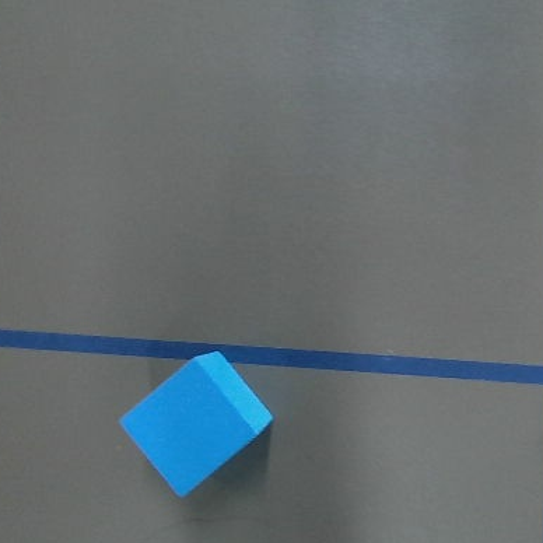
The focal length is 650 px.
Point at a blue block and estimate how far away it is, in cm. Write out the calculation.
Position in the image: (202, 414)
Edge pixels: (165, 382), (227, 458)
Size in pixels = √((227 - 165)² + (458 - 382)²) = 98 px
Physical size ≈ 4.7 cm
Distance = focal length · physical size / size in pixels = 650 · 4.7 / 98 = 31.2 cm
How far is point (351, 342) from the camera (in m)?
0.359
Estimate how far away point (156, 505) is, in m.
0.365
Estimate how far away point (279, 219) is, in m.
0.362
